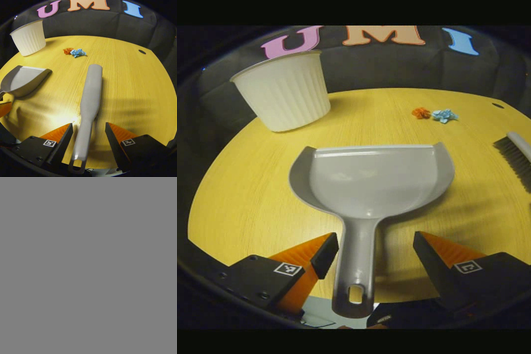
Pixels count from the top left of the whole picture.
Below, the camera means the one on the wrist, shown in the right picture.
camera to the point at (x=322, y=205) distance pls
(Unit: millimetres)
Approximately 211 mm.
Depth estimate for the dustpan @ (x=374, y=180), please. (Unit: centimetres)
Approximately 22.7 cm.
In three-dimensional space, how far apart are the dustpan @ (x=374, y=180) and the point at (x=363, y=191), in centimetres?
Approximately 2.6 cm.
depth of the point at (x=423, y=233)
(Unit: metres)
Approximately 0.121 m.
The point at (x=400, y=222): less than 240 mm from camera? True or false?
True.
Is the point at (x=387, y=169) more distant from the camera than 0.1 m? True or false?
True.
